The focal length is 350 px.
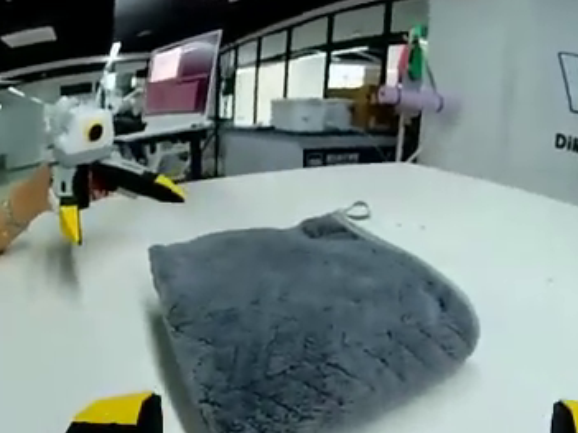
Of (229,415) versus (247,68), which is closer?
(229,415)

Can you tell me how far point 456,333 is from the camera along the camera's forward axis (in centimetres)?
18.8

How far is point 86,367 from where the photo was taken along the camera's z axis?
20.2cm

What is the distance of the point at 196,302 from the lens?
196 millimetres

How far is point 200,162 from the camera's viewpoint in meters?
1.051

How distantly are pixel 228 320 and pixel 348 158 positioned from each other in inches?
97.23

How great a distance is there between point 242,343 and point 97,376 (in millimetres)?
122

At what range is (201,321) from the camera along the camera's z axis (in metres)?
0.181

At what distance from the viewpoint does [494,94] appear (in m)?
2.182

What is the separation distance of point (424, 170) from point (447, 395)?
0.930 m

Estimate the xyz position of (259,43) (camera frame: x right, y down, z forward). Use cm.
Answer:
(-64.6, -316.8, 586.0)

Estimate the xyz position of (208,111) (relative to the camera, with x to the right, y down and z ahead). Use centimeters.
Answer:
(-20.9, -26.5, 84.0)

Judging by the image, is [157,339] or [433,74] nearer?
[157,339]

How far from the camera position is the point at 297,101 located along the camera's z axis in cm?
240.6

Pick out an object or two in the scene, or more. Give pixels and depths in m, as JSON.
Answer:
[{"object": "monitor", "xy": [181, 81], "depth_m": 0.894}]

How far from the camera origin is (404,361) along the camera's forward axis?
0.548 ft

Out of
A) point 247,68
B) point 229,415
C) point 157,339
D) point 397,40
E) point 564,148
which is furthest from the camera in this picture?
point 247,68

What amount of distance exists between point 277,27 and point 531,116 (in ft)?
15.203
